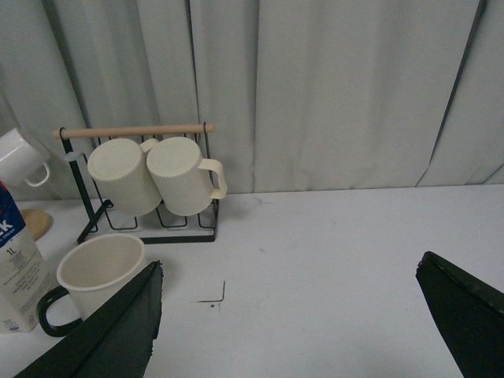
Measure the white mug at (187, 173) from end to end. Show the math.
Physical size ~ 11.5 cm
Endpoints: (171, 138), (204, 208)
Size in pixels = sqrt((204 - 171)**2 + (208 - 138)**2) = 77 px
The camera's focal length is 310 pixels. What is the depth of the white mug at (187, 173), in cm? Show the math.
Distance = focal length * physical size / size in pixels = 310 * 11.5 / 77 = 46.3 cm
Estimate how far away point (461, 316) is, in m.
0.081
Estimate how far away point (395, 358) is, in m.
0.340
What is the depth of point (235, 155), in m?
0.587
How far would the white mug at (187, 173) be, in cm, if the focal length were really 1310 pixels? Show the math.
Distance = focal length * physical size / size in pixels = 1310 * 11.5 / 77 = 195.6 cm
